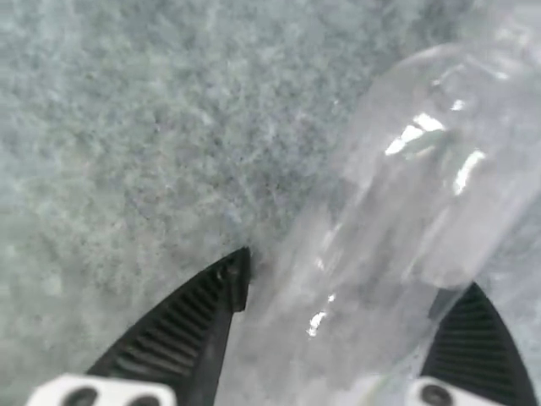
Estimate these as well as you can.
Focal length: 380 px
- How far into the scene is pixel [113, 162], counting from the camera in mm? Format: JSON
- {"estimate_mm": 108}
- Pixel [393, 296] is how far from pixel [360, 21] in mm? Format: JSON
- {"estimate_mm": 79}
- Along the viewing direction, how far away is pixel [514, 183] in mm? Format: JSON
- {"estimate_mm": 106}
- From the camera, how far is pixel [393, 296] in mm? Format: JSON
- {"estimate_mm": 117}
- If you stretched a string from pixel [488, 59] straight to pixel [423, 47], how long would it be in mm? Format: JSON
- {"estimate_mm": 16}
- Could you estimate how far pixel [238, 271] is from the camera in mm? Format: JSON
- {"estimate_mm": 111}
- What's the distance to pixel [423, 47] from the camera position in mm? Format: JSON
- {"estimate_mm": 101}
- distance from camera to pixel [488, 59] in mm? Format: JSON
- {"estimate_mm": 97}
